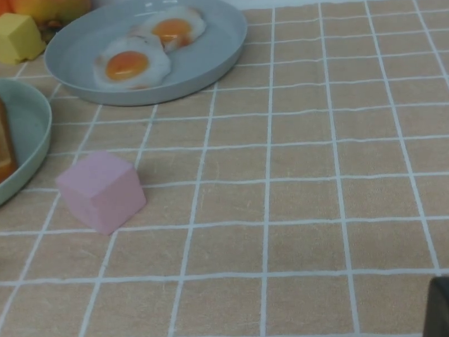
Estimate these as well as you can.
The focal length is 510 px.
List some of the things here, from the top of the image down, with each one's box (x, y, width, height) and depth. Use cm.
fried egg: [138, 6, 69, 47]; 49.4 cm
fried egg: [93, 32, 78, 59]; 45.2 cm
pink cube: [56, 151, 90, 84]; 30.2 cm

